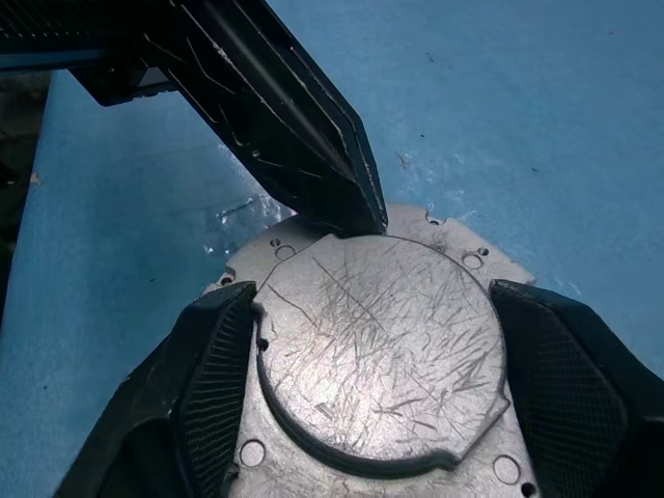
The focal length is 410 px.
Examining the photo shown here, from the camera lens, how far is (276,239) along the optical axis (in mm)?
114

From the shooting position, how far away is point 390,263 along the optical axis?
10.1 cm

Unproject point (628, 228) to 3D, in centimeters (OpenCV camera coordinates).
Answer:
(12.6, -0.9, 17.0)

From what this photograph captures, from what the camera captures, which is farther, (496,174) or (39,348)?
(496,174)

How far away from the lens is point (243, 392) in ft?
0.280

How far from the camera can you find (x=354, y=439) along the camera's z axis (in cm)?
7.7

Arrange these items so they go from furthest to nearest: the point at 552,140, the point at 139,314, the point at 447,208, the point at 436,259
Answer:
the point at 552,140, the point at 447,208, the point at 139,314, the point at 436,259

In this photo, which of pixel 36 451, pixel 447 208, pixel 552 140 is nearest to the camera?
pixel 36 451

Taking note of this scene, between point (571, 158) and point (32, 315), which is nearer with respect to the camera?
point (32, 315)

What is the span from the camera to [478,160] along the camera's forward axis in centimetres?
19.3

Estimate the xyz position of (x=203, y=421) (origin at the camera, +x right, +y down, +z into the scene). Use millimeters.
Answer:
(-20, 28, 67)

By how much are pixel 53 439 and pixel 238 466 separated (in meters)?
0.084

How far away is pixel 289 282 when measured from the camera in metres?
0.101

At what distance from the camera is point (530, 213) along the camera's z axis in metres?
0.175

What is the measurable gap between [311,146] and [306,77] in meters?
0.016

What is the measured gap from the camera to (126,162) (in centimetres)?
19.2

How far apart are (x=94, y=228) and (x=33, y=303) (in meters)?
0.037

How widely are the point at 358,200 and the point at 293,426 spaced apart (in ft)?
0.177

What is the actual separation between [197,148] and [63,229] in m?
0.068

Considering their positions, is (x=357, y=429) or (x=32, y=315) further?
(x=32, y=315)

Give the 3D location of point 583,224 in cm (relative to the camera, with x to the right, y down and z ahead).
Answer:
(10.8, -1.1, 17.1)

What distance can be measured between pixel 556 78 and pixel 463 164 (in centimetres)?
9.5

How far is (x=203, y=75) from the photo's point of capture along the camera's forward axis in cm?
9.2
